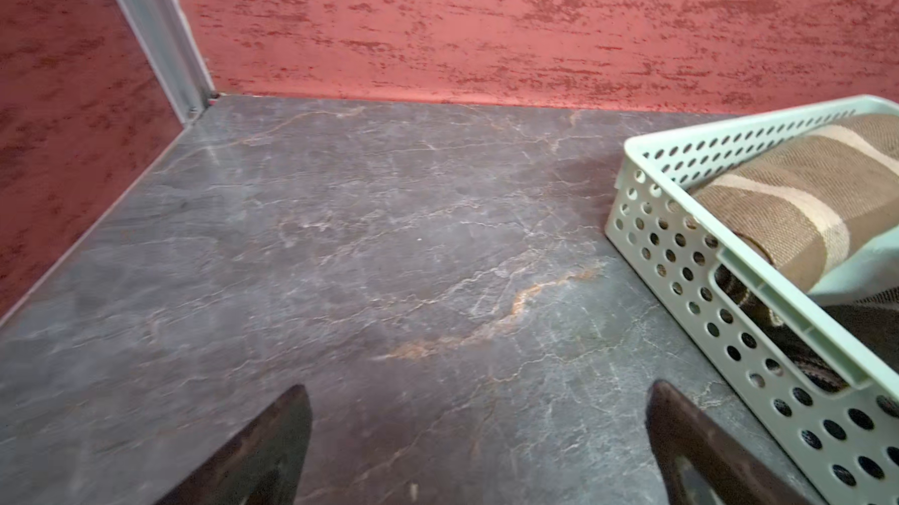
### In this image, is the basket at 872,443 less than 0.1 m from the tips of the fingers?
nope

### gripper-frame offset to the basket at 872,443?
right: 0.171 m / down: 0.064 m / forward: 0.025 m

